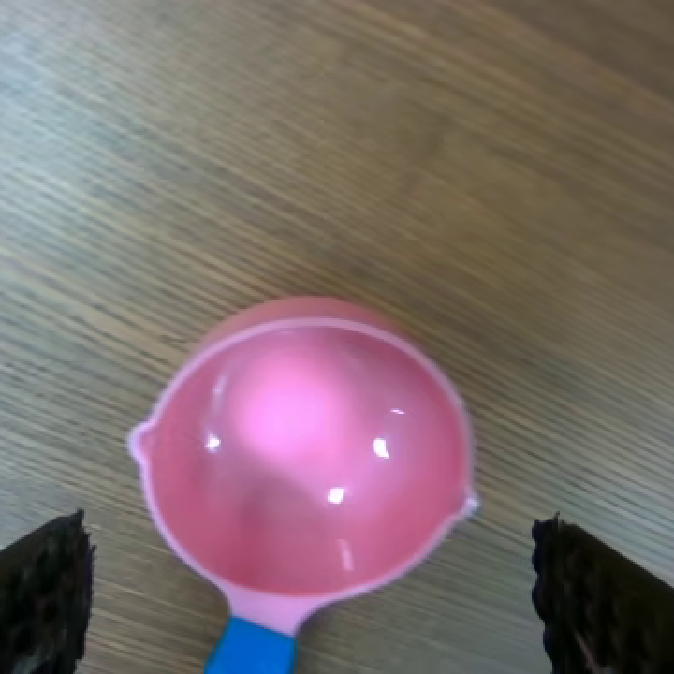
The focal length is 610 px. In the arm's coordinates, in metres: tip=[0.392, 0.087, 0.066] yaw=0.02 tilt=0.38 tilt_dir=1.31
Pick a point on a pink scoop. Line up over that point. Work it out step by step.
Pink scoop: at (307, 467)
Spot straight below the gripper: (292, 435)
Offset right in the picture ~ 0.005 m
Offset up in the picture ~ -0.009 m
Picture right, in the arm's axes = (cos(yaw), sin(yaw)) = (cos(0.02), sin(0.02)) = (1.000, 0.020)
Picture up, in the arm's axes = (-sin(yaw), cos(yaw)) = (-0.020, 1.000)
Move = offset right * picture right + offset up * picture up = 0.005 * (1.000, 0.020) + (-0.009) * (-0.020, 1.000) = (0.005, -0.009) m
New position = tip + move = (0.392, 0.087) + (0.005, -0.009) = (0.397, 0.078) m
Length of the move = sqrt(0.005**2 + (-0.009)**2) = 0.010 m
Lined up already (within 0.02 m)? 0.010 < 0.02, so yes
